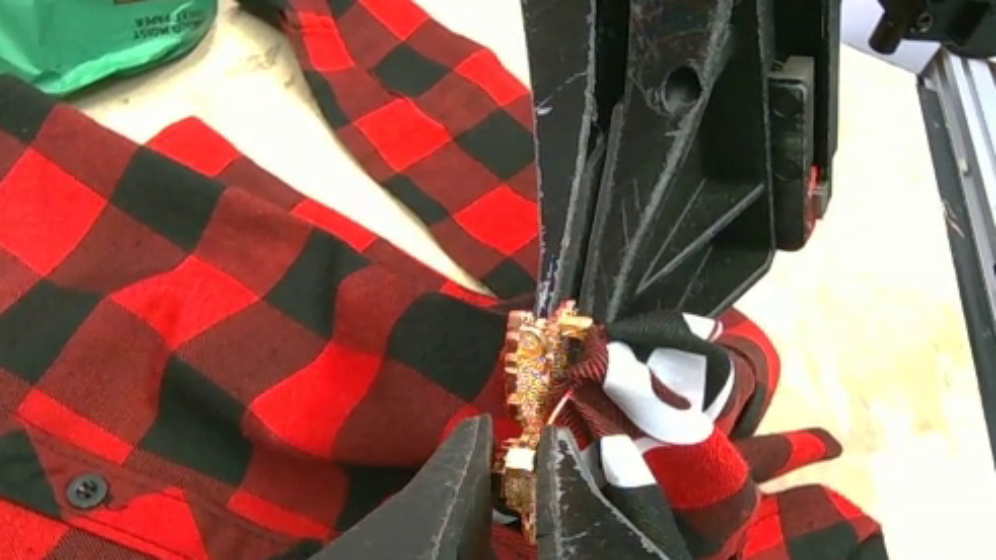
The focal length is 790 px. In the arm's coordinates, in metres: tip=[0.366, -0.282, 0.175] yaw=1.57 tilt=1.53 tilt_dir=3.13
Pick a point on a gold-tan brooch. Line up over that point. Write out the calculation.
Gold-tan brooch: pixel (542, 350)
Going straight down, the gripper lands at: (502, 468)
Gap right in the image ~ 0.006 m
Gap up in the image ~ 0.024 m
Image right, in the arm's axes = (cos(yaw), sin(yaw)) = (cos(1.57), sin(1.57)) = (0.001, 1.000)
Image up, in the arm's axes = (-sin(yaw), cos(yaw)) = (-1.000, 0.001)
Move = gap right * image right + gap up * image up = 0.006 * (0.001, 1.000) + 0.024 * (-1.000, 0.001) = (-0.024, 0.006) m
New position = tip + move = (0.366, -0.282) + (-0.024, 0.006) = (0.342, -0.276) m
Length of the move = sqrt((-0.024)**2 + 0.006**2) = 0.025 m
Lined up before the move (within 0.02 m)? 0.025 >= 0.02, so no
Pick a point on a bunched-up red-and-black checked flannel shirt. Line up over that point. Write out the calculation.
Bunched-up red-and-black checked flannel shirt: pixel (173, 374)
Going straight down, the gripper lands at: (502, 468)
Gap right in the image ~ -0.100 m
Gap up in the image ~ 0.089 m
Image right, in the arm's axes = (cos(yaw), sin(yaw)) = (cos(1.57), sin(1.57)) = (0.001, 1.000)
Image up, in the arm's axes = (-sin(yaw), cos(yaw)) = (-1.000, 0.001)
Move = gap right * image right + gap up * image up = -0.100 * (0.001, 1.000) + 0.089 * (-1.000, 0.001) = (-0.089, -0.100) m
New position = tip + move = (0.366, -0.282) + (-0.089, -0.100) = (0.277, -0.382) m
Length of the move = sqrt((-0.089)**2 + (-0.100)**2) = 0.134 m
Lined up before the move (within 0.02 m)? 0.134 >= 0.02, so no
